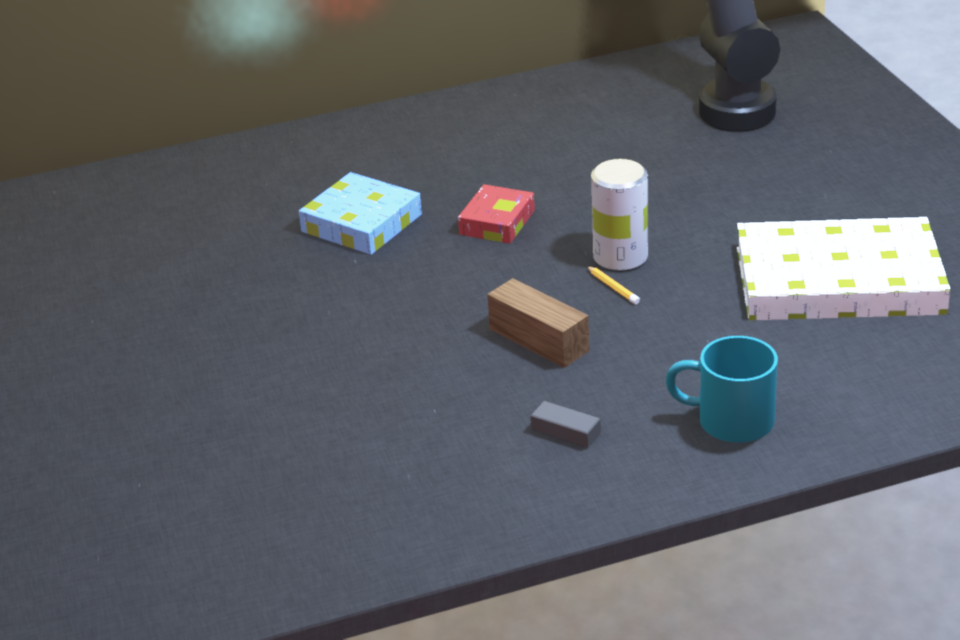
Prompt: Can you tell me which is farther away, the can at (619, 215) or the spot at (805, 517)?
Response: The spot at (805, 517).

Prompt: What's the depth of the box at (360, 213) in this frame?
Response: Approximately 2.27 m.

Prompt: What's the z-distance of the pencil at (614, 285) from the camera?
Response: Approximately 2.15 m.

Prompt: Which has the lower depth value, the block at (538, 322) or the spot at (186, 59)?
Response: The block at (538, 322).

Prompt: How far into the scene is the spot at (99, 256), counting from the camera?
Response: Approximately 2.28 m.

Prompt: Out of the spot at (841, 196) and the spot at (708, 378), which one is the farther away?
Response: The spot at (841, 196).

